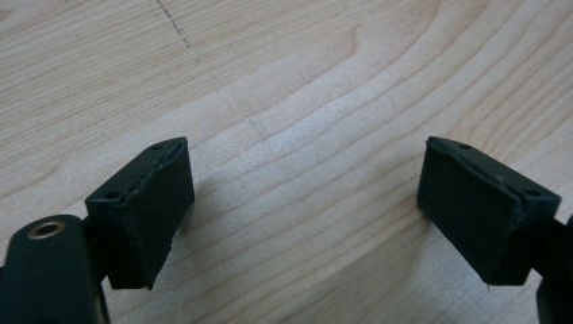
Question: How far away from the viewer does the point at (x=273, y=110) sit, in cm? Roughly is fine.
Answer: 12 centimetres

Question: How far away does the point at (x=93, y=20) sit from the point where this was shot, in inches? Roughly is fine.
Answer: 6 inches

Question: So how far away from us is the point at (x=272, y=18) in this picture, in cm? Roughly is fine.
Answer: 14 centimetres

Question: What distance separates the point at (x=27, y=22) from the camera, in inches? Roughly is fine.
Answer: 5 inches

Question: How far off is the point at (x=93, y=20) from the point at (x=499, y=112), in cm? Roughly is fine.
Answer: 19 centimetres

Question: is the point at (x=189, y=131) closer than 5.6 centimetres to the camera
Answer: Nope

